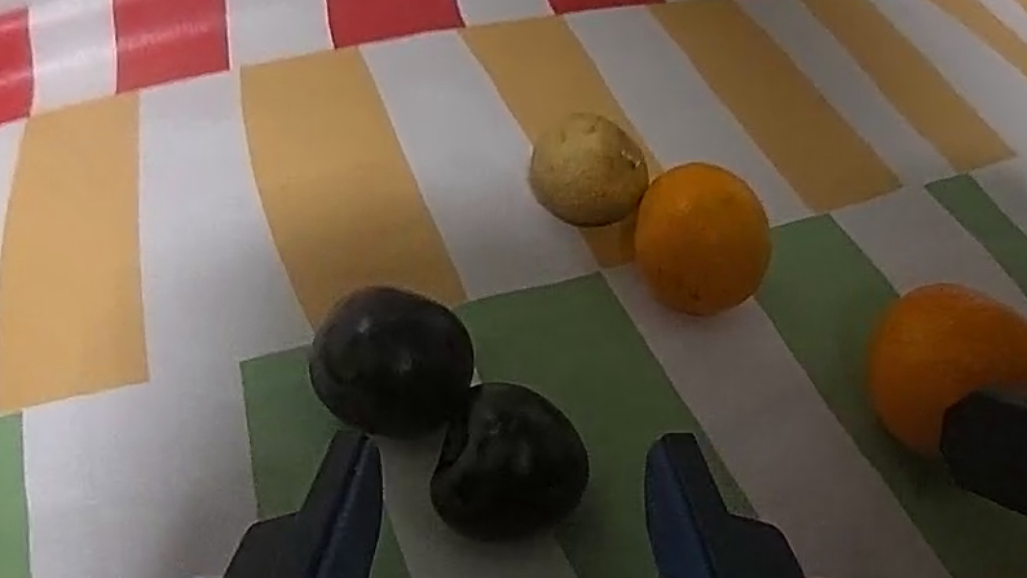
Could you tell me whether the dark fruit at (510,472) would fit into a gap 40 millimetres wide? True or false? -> true
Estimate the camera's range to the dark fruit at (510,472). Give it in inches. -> 5.0 inches
